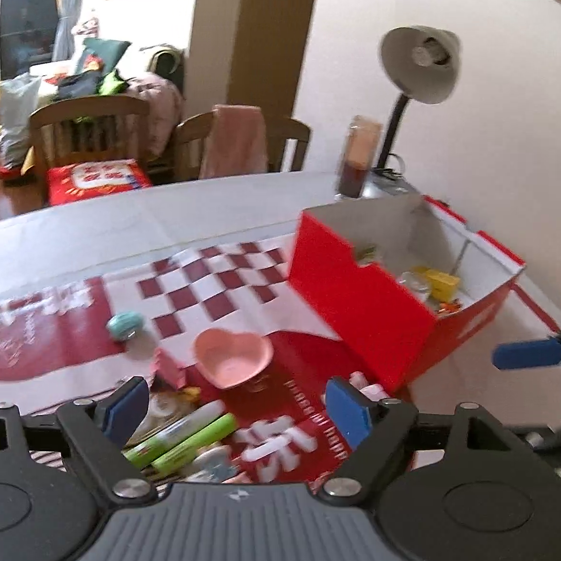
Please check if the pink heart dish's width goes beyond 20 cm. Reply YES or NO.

NO.

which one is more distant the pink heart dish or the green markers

pink heart dish

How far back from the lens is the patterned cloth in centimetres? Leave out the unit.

35

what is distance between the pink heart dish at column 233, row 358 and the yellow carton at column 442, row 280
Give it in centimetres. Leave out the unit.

31

